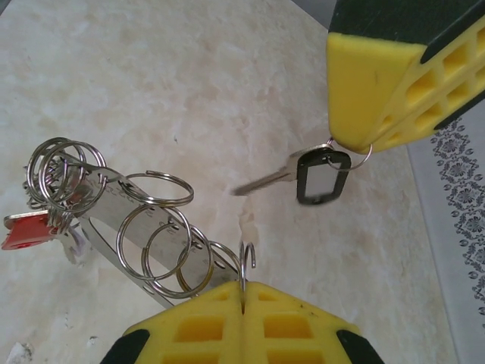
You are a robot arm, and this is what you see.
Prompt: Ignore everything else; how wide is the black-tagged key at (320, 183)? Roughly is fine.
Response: 21 millimetres

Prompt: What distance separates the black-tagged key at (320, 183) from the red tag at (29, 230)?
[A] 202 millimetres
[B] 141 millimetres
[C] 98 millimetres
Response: B

